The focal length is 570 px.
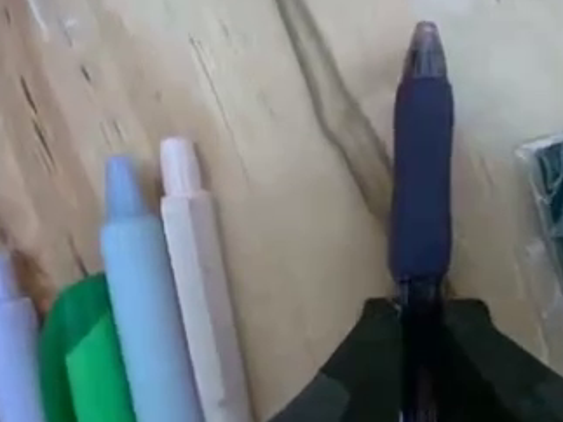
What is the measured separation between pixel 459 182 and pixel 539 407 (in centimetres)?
5.1

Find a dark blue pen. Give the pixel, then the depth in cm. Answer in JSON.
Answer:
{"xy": [420, 152], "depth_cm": 9.5}

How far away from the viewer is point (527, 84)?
0.10 m

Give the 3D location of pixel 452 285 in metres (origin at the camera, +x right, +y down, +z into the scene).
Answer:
(0.033, 0.014, 0.105)

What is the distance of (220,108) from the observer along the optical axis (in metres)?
0.12

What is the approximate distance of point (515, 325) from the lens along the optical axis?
102 millimetres

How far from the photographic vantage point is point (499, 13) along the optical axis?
0.330 feet

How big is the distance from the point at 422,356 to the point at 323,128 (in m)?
0.05

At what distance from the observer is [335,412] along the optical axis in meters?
0.06

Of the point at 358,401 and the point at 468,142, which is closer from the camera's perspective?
the point at 358,401

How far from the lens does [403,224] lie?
0.315 ft

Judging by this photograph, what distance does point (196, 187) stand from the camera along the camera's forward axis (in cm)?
11.5

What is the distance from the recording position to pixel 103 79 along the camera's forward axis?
12.1cm

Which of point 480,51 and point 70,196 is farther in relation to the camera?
point 70,196

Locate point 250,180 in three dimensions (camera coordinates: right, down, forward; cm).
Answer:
(-0.6, -0.6, 11.4)

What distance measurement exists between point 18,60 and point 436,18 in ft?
0.28

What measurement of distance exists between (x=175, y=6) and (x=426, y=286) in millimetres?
74
